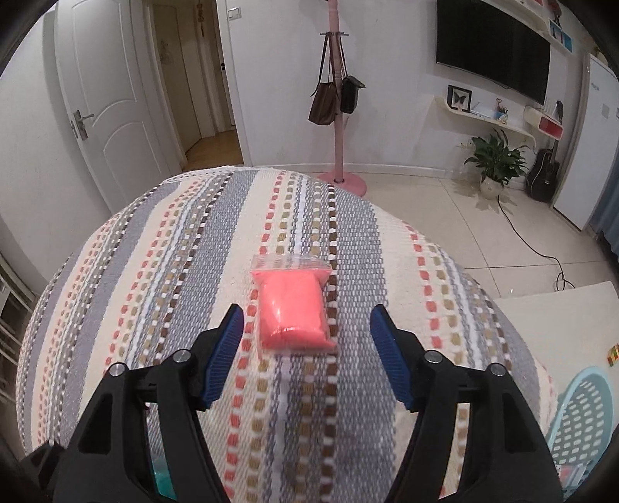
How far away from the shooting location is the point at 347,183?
1.528 meters

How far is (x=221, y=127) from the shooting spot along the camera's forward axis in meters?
2.720

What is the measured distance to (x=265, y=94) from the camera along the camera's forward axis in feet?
4.244

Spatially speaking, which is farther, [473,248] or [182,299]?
[473,248]

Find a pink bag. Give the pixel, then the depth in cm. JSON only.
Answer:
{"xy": [292, 310], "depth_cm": 12.8}

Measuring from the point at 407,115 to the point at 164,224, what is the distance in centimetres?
162.0

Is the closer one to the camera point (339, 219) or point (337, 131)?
point (339, 219)

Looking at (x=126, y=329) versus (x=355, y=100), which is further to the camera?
(x=355, y=100)

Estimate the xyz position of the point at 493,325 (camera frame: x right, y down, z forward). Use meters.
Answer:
(0.131, 0.053, 0.127)

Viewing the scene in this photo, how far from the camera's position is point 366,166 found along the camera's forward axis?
64.18 inches

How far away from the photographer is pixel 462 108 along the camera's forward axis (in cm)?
116.0

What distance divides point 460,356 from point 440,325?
0.085 ft

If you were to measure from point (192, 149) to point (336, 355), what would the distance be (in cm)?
301.1

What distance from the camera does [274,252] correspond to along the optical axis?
186 mm

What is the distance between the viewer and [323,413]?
11.2 centimetres

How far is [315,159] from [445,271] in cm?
162.6

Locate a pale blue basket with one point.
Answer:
(580,418)

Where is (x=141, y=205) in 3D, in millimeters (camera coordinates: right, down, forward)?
(-218, -60, 249)

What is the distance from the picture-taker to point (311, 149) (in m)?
1.577
